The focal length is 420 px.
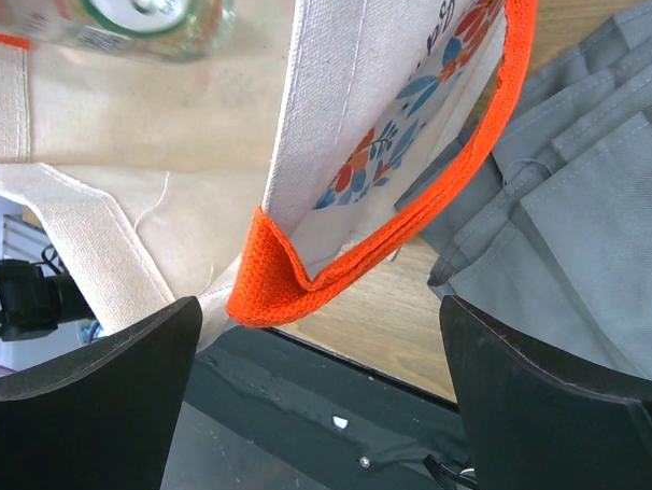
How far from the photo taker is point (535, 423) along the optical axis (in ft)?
0.256

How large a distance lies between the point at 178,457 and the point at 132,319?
17.33 inches

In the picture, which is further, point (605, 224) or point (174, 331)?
point (605, 224)

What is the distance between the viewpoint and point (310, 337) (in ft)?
1.317

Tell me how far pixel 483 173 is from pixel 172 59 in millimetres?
215

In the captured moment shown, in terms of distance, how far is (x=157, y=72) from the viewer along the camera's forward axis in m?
0.258

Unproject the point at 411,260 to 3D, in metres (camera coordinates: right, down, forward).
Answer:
(0.069, 0.012, 0.341)

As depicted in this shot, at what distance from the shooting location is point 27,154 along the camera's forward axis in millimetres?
212

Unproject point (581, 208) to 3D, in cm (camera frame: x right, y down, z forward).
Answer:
(14.7, -2.1, 23.9)

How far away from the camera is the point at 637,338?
22.5cm

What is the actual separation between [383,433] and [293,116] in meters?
0.325

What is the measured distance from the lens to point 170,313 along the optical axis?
0.412ft

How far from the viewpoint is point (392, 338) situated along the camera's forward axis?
0.355 meters

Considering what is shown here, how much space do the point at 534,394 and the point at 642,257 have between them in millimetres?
196

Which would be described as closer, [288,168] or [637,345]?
[288,168]

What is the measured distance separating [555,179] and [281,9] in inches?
8.49

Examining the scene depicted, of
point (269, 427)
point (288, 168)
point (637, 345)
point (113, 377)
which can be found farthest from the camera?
point (269, 427)

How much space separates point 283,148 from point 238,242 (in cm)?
11.7

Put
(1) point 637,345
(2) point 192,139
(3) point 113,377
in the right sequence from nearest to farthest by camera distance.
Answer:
(3) point 113,377 < (1) point 637,345 < (2) point 192,139

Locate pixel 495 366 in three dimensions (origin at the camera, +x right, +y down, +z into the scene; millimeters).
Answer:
(40, 28, 97)

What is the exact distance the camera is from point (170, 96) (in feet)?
0.876

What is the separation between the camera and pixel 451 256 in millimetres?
298

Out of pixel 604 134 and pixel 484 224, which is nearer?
pixel 604 134
